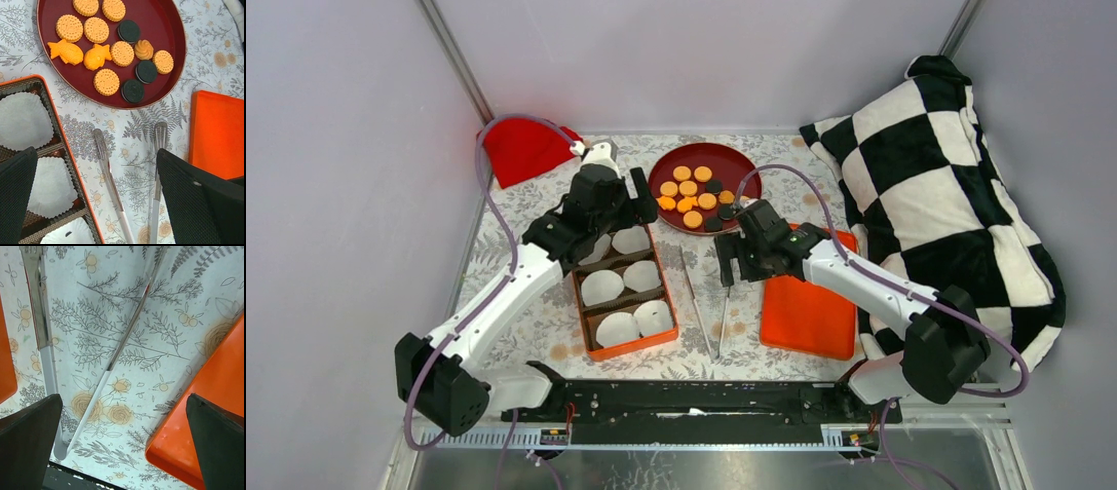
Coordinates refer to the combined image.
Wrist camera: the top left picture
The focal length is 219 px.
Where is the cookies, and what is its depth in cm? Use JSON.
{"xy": [122, 53], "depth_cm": 40.9}
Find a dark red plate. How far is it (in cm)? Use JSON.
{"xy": [161, 23], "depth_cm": 46.8}
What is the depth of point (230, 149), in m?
0.50
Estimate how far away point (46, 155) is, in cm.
34.4
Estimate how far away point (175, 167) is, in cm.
11.5
